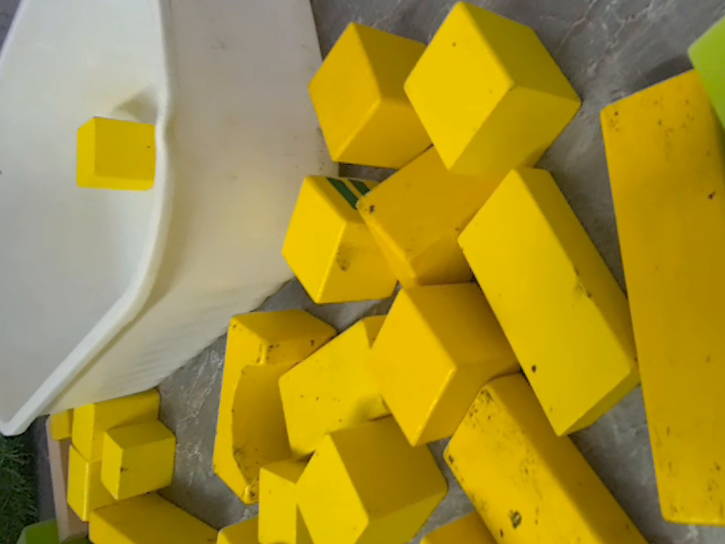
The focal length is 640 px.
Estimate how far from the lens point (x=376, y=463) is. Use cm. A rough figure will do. Roughly 21cm.
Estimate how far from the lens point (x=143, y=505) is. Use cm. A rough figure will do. Roughly 39cm.
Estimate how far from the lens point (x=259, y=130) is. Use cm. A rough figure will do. Roughly 23cm.
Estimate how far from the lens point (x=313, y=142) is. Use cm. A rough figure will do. Roughly 24cm.
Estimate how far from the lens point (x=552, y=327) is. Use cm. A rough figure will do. Roughly 16cm.
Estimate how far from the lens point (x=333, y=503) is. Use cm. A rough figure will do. Roughly 21cm.
